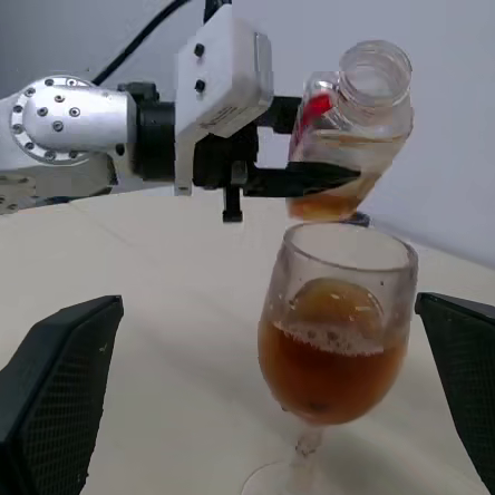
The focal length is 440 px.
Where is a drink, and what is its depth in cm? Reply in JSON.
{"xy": [329, 361], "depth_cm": 20.0}
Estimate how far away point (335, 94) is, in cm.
22.7
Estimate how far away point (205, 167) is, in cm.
25.4
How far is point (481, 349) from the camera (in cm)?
7.9
